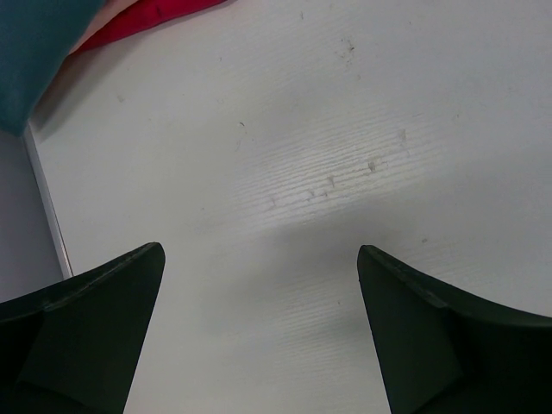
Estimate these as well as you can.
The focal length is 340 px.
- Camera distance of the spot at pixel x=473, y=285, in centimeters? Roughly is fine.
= 23
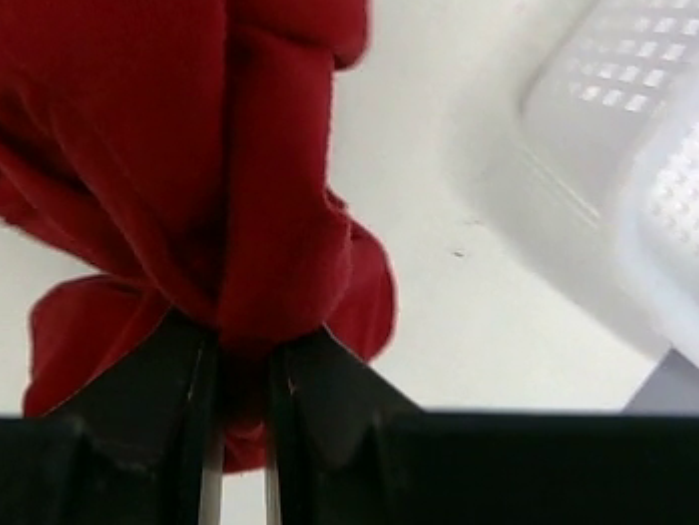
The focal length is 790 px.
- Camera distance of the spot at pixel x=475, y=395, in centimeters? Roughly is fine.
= 42
